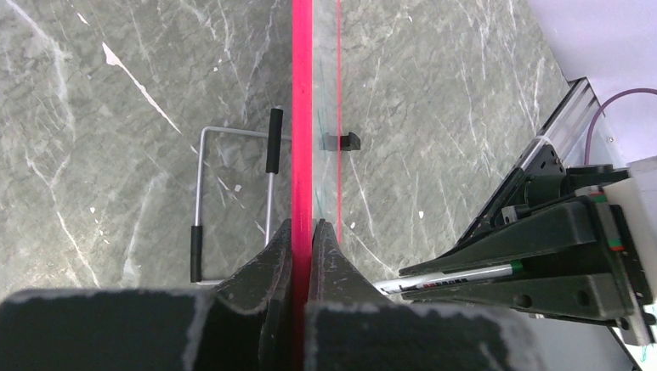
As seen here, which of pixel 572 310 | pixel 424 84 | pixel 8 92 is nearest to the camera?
pixel 572 310

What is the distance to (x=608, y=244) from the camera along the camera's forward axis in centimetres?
18.1

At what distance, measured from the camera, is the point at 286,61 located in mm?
404

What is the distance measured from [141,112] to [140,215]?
0.308 ft

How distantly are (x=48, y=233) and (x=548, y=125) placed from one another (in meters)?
0.71

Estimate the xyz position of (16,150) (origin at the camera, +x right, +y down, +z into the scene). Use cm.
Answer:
(-24.9, -2.8, 28.7)

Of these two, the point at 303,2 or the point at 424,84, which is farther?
the point at 424,84

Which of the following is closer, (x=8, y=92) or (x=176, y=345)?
(x=176, y=345)

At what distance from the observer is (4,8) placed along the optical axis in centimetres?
28.9

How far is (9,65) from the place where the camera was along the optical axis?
28.8 centimetres

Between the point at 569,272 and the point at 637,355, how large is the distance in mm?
721

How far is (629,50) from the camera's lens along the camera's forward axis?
619 millimetres

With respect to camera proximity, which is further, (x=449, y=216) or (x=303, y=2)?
(x=449, y=216)

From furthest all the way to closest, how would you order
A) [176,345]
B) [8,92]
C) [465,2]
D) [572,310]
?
[465,2], [8,92], [572,310], [176,345]

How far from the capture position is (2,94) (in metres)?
0.28

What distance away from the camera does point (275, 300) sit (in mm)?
71

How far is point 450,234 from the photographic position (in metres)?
0.51

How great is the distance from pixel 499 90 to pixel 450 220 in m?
0.23

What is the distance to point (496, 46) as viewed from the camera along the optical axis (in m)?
0.58

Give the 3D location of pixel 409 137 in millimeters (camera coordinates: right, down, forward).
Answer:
(106, -63, 482)

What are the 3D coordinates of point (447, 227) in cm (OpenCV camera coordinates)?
(16.4, 5.8, 50.6)

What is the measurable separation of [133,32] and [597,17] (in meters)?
0.70

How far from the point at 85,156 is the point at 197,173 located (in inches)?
3.68
